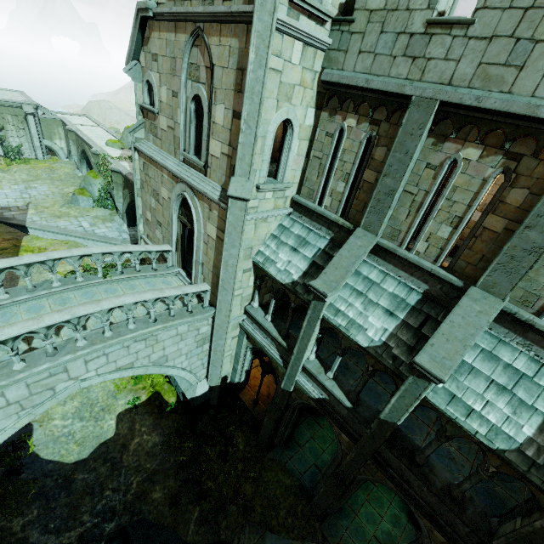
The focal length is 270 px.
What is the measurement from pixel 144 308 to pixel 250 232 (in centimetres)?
478

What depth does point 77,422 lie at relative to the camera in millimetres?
12250

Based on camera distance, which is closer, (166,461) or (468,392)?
(468,392)

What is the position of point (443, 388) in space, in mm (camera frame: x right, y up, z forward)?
(4041, -2758, 6418)

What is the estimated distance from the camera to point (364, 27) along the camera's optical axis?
6688 millimetres

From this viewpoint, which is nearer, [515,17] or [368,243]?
[515,17]

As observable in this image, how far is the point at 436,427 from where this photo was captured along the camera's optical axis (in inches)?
375

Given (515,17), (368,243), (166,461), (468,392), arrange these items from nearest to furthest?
(515,17)
(468,392)
(368,243)
(166,461)

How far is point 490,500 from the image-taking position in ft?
26.0

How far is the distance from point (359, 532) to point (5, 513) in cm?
1277

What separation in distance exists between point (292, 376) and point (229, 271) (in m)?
4.53

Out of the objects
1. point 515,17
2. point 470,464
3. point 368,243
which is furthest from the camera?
point 470,464

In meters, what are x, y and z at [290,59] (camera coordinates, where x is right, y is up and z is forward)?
(0.47, 5.46, 6.97)

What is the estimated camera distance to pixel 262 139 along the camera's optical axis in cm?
769

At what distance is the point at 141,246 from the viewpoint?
35.9ft

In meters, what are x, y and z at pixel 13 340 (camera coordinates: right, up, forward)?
(-6.16, -1.63, 6.47)

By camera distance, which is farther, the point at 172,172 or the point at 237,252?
the point at 172,172

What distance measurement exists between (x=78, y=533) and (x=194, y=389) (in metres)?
5.69

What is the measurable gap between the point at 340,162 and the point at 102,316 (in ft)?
27.2

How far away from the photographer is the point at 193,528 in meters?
10.3

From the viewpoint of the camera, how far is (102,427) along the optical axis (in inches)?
481

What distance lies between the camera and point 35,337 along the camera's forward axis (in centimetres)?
680

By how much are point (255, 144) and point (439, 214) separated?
16.5 feet
